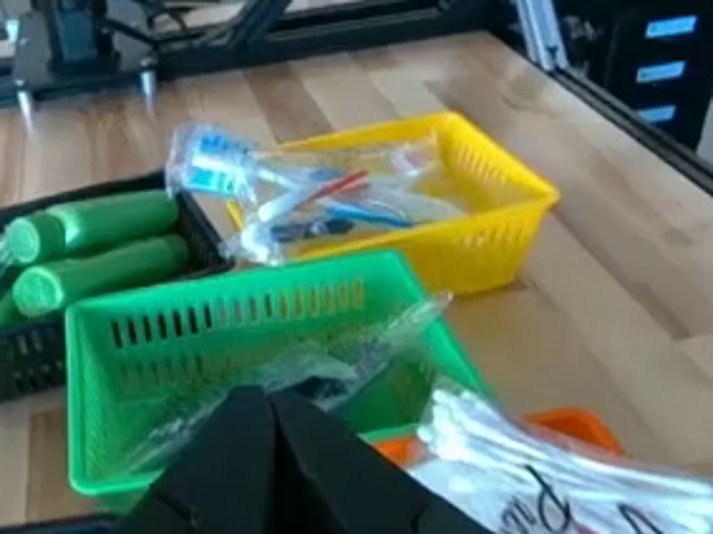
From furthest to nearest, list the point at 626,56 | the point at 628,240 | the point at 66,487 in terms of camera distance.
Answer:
1. the point at 626,56
2. the point at 628,240
3. the point at 66,487

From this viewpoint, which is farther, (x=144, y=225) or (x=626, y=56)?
(x=626, y=56)

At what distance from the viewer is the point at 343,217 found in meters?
0.405

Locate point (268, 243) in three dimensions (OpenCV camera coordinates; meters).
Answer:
(-0.040, -0.011, 0.364)

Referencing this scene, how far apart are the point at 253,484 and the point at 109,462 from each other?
241 mm

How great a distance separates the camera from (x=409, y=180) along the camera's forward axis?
1.500 ft

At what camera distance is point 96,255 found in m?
0.386

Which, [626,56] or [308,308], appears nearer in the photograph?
[308,308]

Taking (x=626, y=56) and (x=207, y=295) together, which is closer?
(x=207, y=295)

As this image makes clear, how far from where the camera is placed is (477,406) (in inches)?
10.83

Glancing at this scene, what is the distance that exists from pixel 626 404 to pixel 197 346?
192 millimetres

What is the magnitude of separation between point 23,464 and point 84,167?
0.293 metres

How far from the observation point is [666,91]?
86.0 cm

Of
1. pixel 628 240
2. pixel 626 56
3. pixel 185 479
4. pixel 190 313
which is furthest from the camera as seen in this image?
pixel 626 56

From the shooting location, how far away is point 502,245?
0.432 m

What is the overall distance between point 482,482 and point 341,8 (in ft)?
2.057

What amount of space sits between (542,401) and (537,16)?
420 millimetres

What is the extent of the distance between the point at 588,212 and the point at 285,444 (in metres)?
0.458

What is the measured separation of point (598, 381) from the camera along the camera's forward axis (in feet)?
1.315

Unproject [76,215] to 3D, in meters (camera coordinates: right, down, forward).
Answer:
(-0.134, -0.025, 0.377)

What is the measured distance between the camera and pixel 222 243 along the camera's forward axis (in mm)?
390

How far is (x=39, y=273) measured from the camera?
1.154 feet

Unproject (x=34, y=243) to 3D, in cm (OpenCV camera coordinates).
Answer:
(-14.9, -1.2, 36.1)
